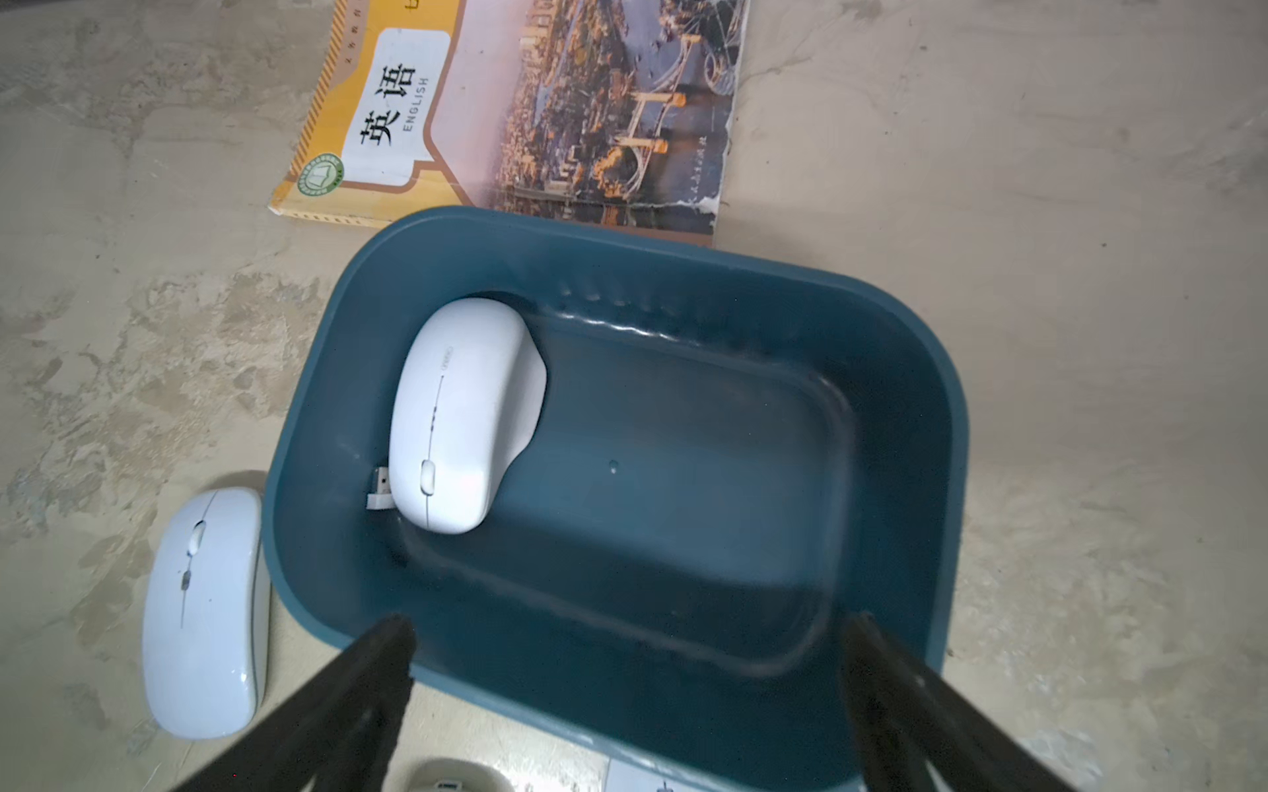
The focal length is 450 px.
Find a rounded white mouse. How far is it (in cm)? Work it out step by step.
Location: (466, 412)
Endpoints: (395, 395), (532, 437)
Span in pixels = sqrt((532 - 395)**2 + (437 - 395)**2) = 143 px
Real span ~ 6.7 cm
Distance = focal length * real span / span in pixels = 450 * 6.7 / 143 = 21.1 cm
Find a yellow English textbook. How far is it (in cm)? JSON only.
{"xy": [514, 109], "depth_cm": 25.8}
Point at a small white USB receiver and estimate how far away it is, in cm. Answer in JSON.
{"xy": [380, 488], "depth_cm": 22.1}
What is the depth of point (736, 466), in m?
0.218
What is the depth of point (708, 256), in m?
0.169
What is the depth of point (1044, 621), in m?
0.191
